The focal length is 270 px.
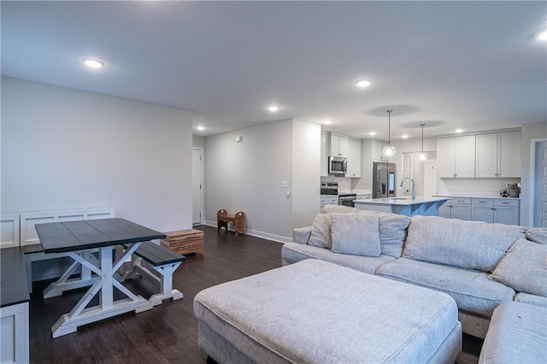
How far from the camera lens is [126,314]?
2.56 metres

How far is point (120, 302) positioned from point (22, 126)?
2511mm

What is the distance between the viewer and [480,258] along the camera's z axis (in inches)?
93.4

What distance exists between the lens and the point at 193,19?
6.73ft

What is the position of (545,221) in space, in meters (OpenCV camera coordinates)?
(5.48, 0.80, 5.53)

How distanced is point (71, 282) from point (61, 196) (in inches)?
46.2

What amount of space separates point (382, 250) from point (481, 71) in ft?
7.30

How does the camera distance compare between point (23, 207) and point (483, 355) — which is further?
point (23, 207)

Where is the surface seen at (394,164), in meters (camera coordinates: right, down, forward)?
(3.62, -0.52, 8.23)

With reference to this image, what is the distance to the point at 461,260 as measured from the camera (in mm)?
2449

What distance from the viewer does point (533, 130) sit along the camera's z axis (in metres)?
5.55

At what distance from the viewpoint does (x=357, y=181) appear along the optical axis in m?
8.16

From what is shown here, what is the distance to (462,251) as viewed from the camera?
2.46m

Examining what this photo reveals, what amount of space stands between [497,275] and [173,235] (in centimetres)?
395

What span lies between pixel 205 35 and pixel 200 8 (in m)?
0.36

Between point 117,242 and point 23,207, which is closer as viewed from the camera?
point 117,242

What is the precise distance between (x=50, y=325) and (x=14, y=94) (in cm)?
273

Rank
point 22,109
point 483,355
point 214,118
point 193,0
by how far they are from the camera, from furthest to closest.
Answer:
point 214,118 > point 22,109 > point 193,0 > point 483,355

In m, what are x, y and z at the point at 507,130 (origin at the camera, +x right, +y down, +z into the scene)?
(5.28, -1.17, 6.21)

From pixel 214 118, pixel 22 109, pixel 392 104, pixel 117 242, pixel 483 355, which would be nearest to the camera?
pixel 483 355

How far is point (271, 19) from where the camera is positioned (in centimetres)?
204

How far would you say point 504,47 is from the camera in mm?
2443
